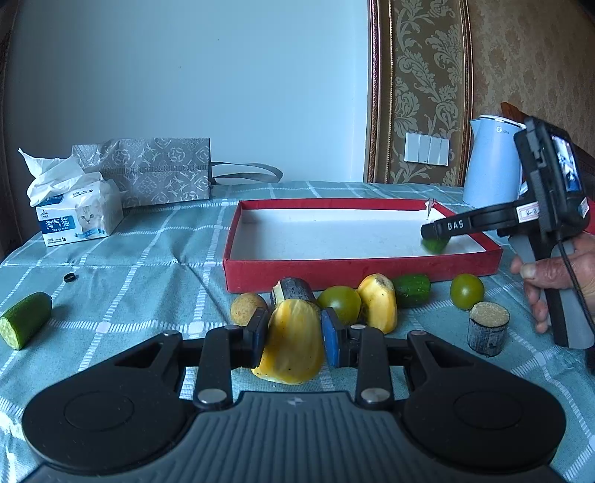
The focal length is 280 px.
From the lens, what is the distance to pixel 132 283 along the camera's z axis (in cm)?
25.1

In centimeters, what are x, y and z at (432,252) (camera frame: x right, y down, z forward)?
(17.1, 0.5, 31.7)

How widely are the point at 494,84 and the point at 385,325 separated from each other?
113.7 centimetres

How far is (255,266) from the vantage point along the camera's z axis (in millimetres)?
233

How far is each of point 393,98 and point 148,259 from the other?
0.736 meters

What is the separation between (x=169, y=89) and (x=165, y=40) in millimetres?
163

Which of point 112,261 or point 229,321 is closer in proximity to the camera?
point 229,321

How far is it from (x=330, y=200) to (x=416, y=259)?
19.7 centimetres

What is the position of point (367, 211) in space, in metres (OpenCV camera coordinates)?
(0.114, -0.057, 0.424)

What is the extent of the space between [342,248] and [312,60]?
637 millimetres

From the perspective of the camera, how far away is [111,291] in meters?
0.235

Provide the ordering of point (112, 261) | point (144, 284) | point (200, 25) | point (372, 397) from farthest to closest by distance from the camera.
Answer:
point (200, 25) → point (112, 261) → point (144, 284) → point (372, 397)

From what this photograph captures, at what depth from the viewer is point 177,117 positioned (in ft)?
2.218

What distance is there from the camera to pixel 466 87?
26.90 inches

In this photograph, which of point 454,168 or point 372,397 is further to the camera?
point 454,168

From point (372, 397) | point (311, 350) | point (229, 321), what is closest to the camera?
point (372, 397)

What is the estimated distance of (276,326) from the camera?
0.453 feet

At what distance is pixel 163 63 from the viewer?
598mm

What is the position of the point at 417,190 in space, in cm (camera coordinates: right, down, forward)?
(31.6, -14.9, 65.9)

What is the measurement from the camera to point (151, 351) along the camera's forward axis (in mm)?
80

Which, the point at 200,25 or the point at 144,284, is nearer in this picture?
the point at 144,284

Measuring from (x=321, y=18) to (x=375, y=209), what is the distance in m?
0.647

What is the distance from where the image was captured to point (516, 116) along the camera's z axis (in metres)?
0.753
